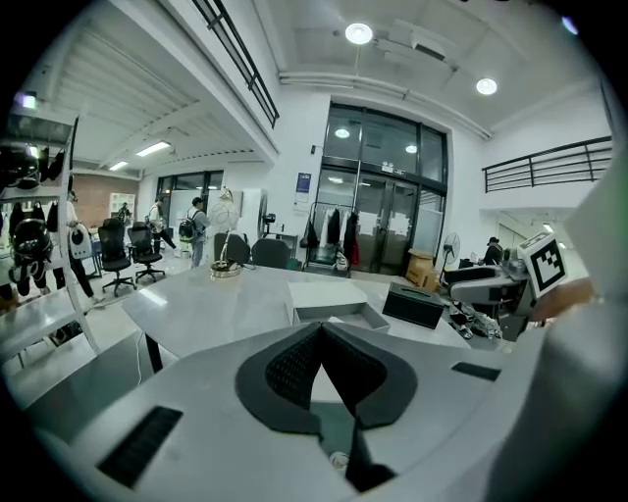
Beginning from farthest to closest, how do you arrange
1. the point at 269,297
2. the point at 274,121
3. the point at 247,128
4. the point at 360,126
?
the point at 360,126 > the point at 274,121 > the point at 247,128 > the point at 269,297

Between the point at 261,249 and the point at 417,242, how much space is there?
3.791 meters

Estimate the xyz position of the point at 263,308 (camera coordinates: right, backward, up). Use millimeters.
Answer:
(-169, -446, -183)

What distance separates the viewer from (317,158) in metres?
3.007

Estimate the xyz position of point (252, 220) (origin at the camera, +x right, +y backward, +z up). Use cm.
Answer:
(-132.1, -291.7, 65.8)

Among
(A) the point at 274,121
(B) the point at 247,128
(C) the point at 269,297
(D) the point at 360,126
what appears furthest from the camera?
(D) the point at 360,126

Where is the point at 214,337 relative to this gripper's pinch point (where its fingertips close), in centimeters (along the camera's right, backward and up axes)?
(-24.8, -17.0, -15.0)

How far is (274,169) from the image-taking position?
305.2 centimetres

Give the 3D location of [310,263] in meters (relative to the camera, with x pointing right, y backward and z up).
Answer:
(-0.134, -3.593, -0.286)

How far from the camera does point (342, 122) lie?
3067 mm

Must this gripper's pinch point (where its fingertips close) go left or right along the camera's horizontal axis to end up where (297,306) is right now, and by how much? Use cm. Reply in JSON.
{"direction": "left", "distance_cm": 5.5}

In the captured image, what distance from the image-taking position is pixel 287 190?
3.126m

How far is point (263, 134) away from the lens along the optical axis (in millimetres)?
2193

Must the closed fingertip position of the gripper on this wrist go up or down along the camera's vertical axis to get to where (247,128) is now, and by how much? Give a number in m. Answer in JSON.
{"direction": "up", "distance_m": 1.899}

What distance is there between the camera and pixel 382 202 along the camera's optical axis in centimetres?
331.8

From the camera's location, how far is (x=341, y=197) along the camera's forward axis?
3360 mm

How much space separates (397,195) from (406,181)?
46.5cm

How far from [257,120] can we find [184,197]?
349.9 centimetres

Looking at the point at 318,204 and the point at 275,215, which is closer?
the point at 275,215

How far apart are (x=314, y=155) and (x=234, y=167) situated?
1.963 meters

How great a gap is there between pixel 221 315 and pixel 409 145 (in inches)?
195.08

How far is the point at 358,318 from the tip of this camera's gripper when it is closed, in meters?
0.387

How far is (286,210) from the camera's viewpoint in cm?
319.5

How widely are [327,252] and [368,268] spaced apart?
112.0 cm

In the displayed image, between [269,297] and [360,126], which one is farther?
[360,126]

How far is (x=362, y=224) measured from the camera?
3.424m

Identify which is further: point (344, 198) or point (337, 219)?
point (344, 198)
